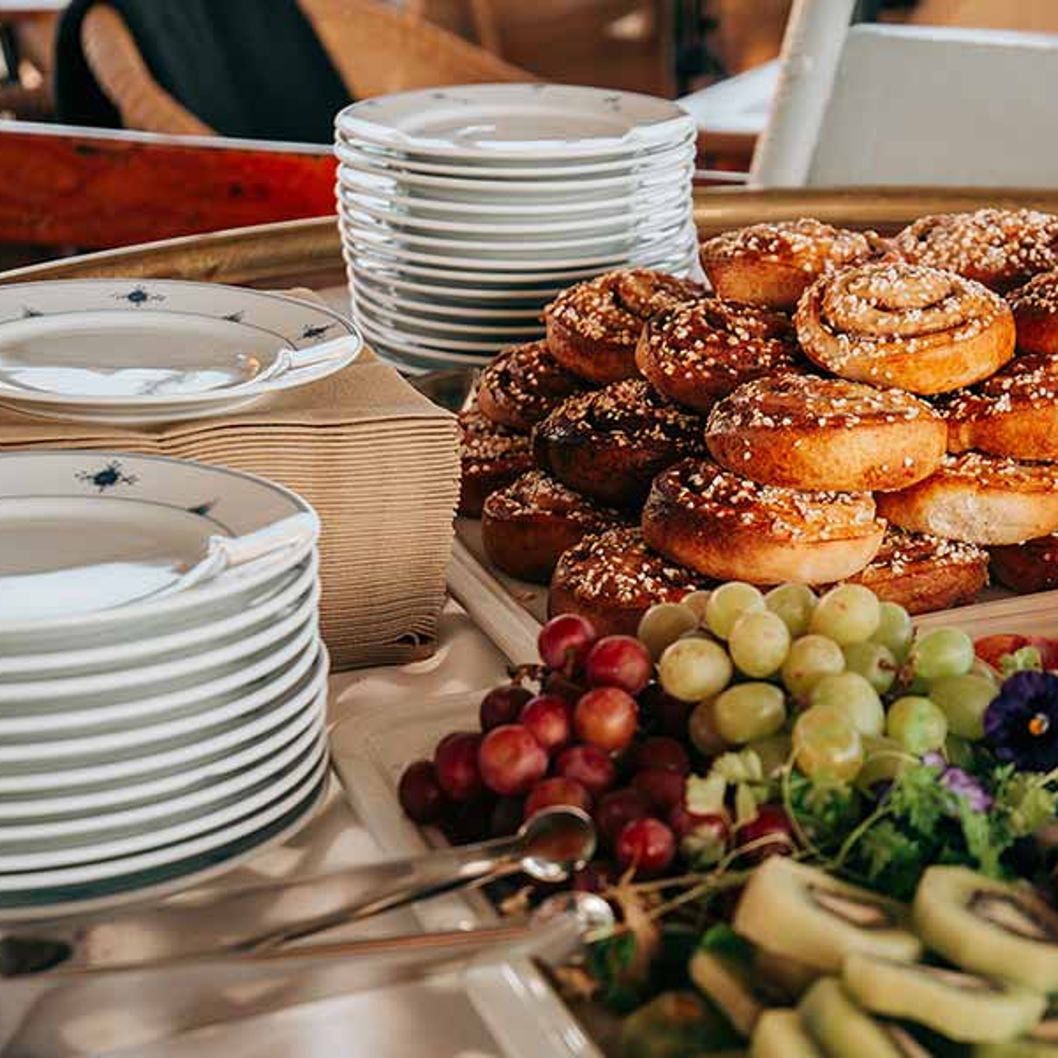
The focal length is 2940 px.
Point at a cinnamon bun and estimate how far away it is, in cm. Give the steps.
Location: (757, 526)
Opposite edges: (646, 510), (882, 547)
Apparent size = sqrt((882 - 646)^2 + (547 - 510)^2) = 239 px
Real size ≈ 8.6 cm
Distance from the camera = focal length * real size / apparent size = 2940 * 8.6 / 239 = 105.8 cm
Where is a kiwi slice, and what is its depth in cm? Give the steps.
Location: (944, 998)
Opposite edges: (841, 976), (1039, 1018)
Apparent size = sqrt((1039 - 841)^2 + (1018 - 976)^2) = 202 px
Real size ≈ 5.3 cm
Distance from the camera = focal length * real size / apparent size = 2940 * 5.3 / 202 = 77.1 cm
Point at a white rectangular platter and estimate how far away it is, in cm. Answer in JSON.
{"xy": [529, 600], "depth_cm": 112.8}
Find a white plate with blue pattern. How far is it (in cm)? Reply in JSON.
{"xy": [4, 549], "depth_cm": 88.4}
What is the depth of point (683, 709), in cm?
91.7
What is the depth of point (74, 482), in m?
0.923
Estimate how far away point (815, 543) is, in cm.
105.4
